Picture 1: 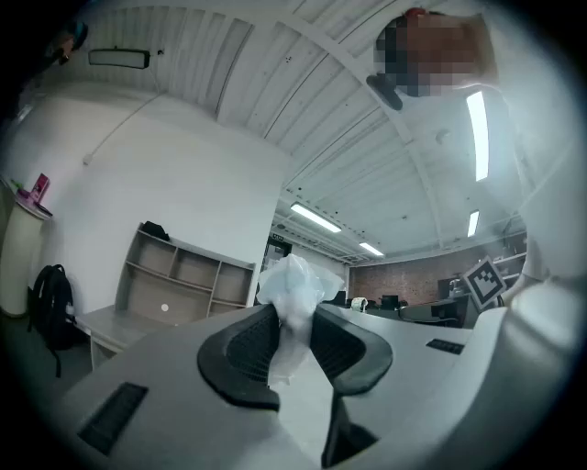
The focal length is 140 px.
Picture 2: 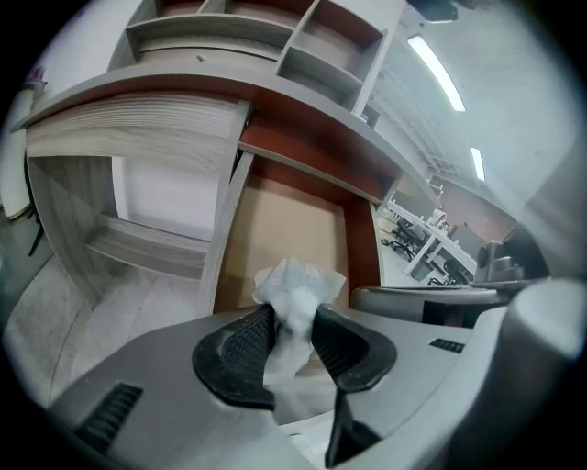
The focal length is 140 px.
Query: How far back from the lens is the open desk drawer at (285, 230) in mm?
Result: 186 mm
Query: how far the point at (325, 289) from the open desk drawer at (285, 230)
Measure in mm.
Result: 107 mm
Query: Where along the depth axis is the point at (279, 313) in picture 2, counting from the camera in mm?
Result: 89 mm
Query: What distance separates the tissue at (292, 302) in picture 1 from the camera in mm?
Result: 86 mm
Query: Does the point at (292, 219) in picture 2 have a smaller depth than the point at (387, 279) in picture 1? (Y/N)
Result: Y
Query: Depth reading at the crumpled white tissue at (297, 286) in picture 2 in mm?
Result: 89 mm
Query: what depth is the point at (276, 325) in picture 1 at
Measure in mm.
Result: 90 mm
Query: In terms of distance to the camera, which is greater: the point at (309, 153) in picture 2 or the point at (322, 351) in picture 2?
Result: the point at (309, 153) in picture 2
